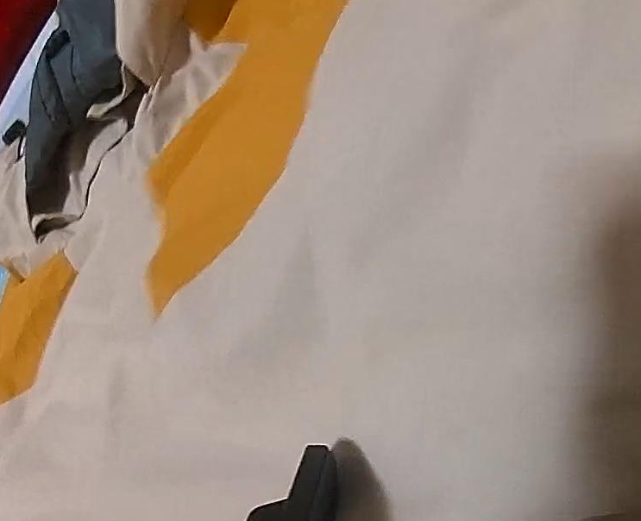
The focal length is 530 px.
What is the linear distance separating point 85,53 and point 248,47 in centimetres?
10.3

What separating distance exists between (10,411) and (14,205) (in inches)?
5.42

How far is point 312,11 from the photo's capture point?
0.673 feet

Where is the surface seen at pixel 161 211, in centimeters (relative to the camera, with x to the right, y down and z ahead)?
(-7.2, -2.3, 23.3)

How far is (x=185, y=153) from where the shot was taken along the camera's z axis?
229 mm

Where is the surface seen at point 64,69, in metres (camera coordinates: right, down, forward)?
(-0.155, -0.116, 0.278)

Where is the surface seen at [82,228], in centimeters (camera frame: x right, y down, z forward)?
(-14.6, -2.3, 30.3)

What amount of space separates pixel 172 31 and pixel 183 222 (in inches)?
4.28

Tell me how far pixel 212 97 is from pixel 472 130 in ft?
0.469

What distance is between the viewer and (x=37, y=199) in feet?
1.051

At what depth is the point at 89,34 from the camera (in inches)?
10.08

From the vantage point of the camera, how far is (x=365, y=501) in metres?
0.119

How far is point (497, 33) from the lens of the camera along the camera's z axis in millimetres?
128

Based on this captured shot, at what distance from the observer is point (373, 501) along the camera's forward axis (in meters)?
0.118

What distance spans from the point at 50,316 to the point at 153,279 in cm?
12.6

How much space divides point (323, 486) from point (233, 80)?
7.13 inches

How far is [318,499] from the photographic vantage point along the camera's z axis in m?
0.096

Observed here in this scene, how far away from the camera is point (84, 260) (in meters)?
0.283
